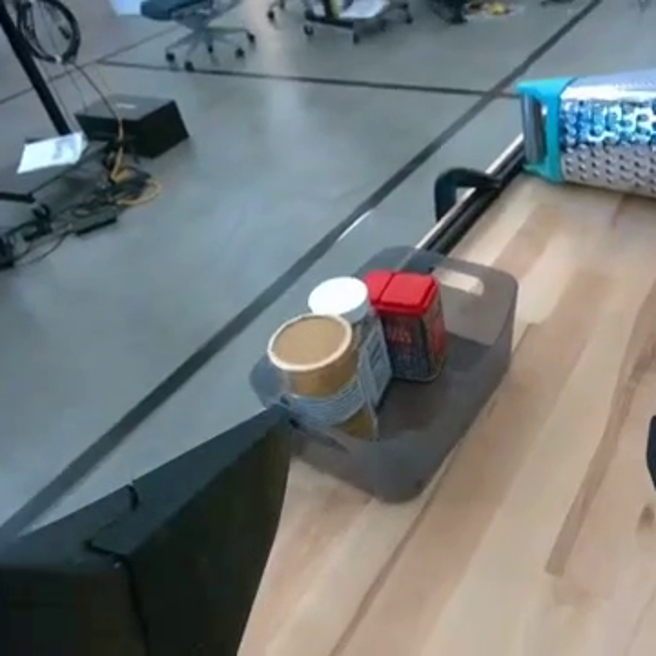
**Can I get the width of the red-lidded container at column 405, row 292, in metres?**
roughly 0.048m

**how far between the grey translucent bin at column 418, row 399 and the red-lidded container at column 405, row 292
Use metres.**
roughly 0.093m

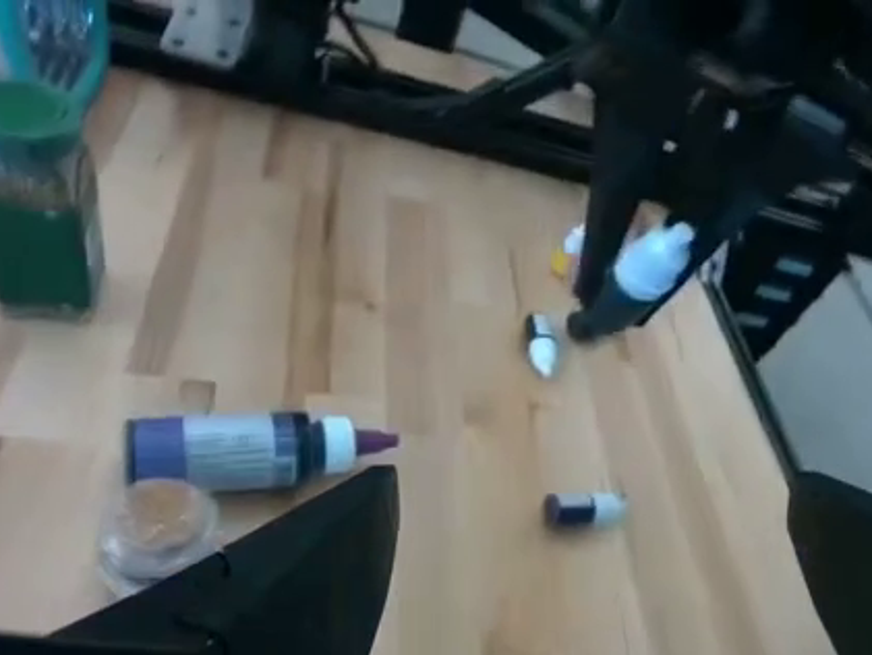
**Can I get the width of the bottle at column 224, row 452, in metres?**
roughly 0.033m

